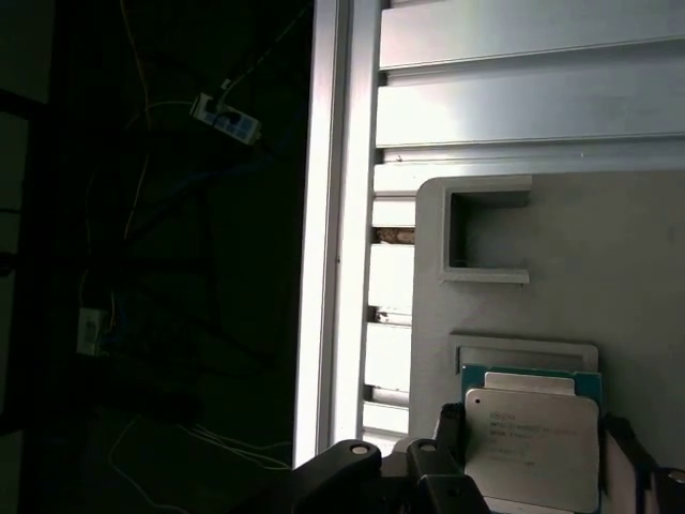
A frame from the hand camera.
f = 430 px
please estimate depth for the point at [227, 174]
Answer in centimetres.
112.4 cm
Range to the point at [660, 178], in centimetres?
14.0 cm
depth of the point at [202, 350]
Answer in centimetres.
116.3 cm
The point at [645, 122] or the point at [141, 376]: which one is nearer the camera?
the point at [645, 122]
which one closer to camera, the point at [455, 96] or the point at [140, 194]?
the point at [455, 96]
